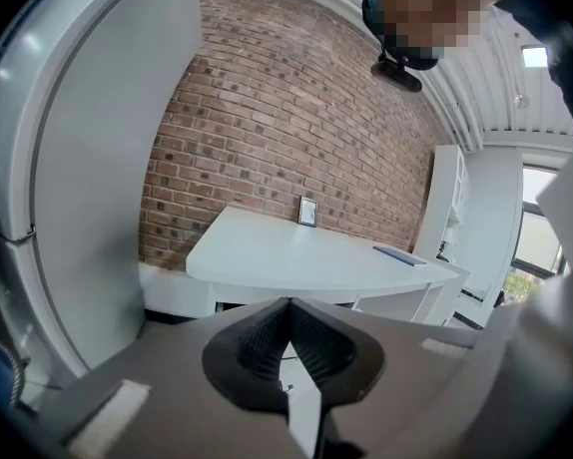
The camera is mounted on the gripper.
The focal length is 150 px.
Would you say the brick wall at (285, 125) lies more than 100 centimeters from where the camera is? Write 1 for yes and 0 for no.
0

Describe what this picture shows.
A wide-angle view past a dark gripper shows a room with a white table against a brick wall, a tall grey cabinet-like surface on the left, white shelving and a window on the right, and a hand holding a dark object at the top.

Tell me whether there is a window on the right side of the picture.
Yes, there is

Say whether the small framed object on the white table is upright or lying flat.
Upright, leaning slightly back

